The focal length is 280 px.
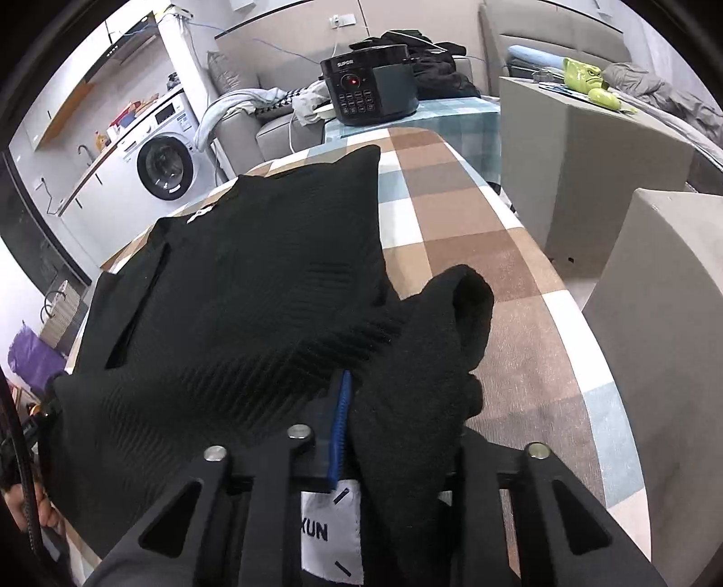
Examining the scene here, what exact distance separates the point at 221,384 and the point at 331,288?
9.3 cm

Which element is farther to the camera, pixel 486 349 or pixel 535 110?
pixel 535 110

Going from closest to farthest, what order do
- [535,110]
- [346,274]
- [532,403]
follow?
[532,403], [346,274], [535,110]

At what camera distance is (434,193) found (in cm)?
25.0

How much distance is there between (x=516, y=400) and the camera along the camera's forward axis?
0.125m

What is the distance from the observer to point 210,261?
0.260 m

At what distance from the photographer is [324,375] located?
0.139 metres

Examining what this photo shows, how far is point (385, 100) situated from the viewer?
688 millimetres

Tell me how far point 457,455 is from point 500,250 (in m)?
0.162

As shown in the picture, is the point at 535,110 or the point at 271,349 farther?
the point at 535,110

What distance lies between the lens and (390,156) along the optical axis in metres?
0.330

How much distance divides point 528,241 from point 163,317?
0.345 metres

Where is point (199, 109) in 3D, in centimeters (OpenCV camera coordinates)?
(-113.9, -130.9, 117.7)

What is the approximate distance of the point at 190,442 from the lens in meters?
0.139

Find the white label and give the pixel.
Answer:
[332, 528]

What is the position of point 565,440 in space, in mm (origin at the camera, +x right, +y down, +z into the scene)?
(98, 66, 105)

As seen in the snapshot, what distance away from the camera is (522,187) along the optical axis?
0.641m

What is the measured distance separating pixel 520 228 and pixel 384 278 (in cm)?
12.6
